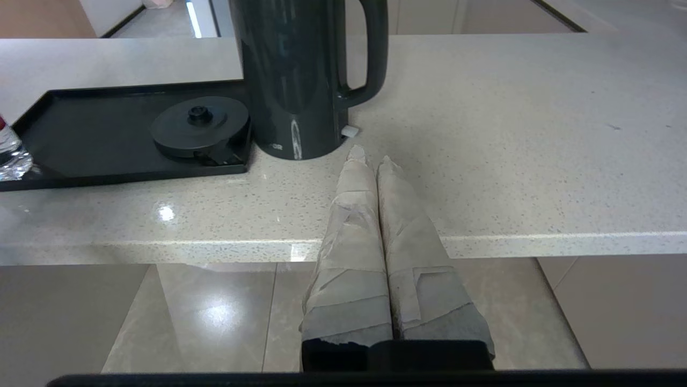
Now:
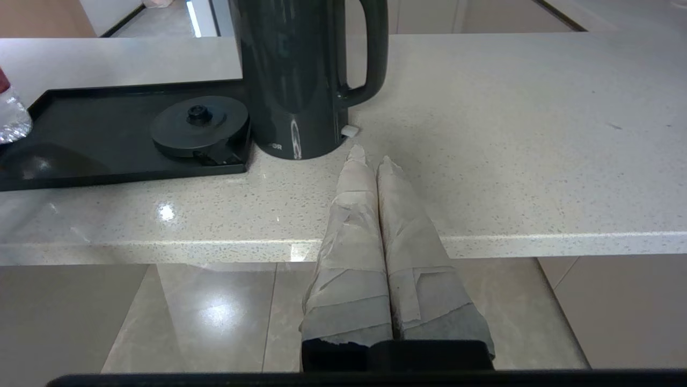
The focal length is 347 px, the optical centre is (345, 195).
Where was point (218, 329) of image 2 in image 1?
[218, 329]
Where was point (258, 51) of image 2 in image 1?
[259, 52]
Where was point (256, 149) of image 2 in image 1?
[257, 150]
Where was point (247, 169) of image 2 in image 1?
[248, 169]
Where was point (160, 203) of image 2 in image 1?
[161, 204]
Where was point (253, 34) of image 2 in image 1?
[253, 35]
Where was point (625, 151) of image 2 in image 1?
[624, 152]
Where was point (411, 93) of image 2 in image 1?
[411, 93]
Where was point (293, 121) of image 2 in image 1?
[293, 122]
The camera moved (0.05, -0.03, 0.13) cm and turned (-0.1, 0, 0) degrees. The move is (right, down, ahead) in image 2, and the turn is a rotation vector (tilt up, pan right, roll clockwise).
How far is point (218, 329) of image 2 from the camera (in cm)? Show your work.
Match in image 1: (218, 329)
Lens distortion: small
Corrected for the turn = (218, 329) rotated by (0.1, 0, 0) degrees = (218, 328)
Parallax in y = 328 - 329 = -1 px, too small to triangulate
Depth ≈ 115.0 cm
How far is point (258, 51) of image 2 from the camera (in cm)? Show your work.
Match in image 1: (259, 52)
Lens distortion: small
Corrected for the turn = (259, 52) rotated by (0.1, 0, 0) degrees = (259, 51)
Parallax in x = 259 - 258 = 1 px, too small to triangulate
Depth ≈ 37.1 cm
